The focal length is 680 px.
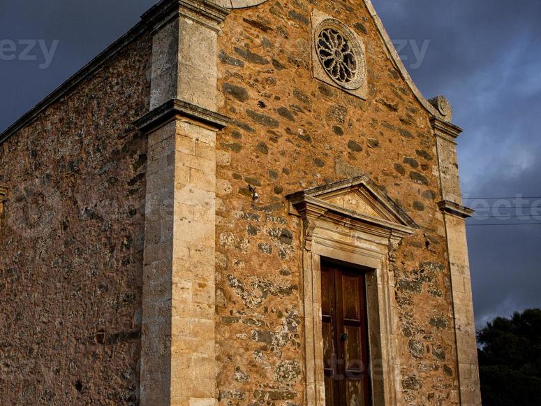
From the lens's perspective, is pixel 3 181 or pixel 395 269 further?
pixel 3 181

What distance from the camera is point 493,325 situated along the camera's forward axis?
29.1 metres

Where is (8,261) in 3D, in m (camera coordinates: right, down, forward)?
(-3.64, 0.82, 9.37)

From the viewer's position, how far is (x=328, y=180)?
314 inches

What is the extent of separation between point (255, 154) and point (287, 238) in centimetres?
97

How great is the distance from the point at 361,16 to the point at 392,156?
2054 mm

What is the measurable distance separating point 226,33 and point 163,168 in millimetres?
1851

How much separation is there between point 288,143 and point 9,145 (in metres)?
4.81

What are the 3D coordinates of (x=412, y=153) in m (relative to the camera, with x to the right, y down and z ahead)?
(1.98, -0.69, 9.47)

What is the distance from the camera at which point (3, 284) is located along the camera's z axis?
9.34 m

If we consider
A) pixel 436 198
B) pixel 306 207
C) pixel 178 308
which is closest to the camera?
pixel 178 308

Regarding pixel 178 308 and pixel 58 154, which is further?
pixel 58 154

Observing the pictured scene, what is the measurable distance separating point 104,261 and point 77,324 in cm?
83

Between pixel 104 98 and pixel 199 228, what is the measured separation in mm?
2448

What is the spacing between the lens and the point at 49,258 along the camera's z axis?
27.5 ft

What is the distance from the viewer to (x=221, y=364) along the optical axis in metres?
6.32

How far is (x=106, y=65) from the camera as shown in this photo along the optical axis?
805 centimetres

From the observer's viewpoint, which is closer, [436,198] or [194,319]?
[194,319]

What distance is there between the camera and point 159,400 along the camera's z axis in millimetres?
5922

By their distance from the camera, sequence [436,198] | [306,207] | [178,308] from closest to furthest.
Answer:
[178,308] → [306,207] → [436,198]

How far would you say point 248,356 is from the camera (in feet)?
21.5

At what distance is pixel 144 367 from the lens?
6.17m

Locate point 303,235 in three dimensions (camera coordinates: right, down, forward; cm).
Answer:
(36, 36, 745)
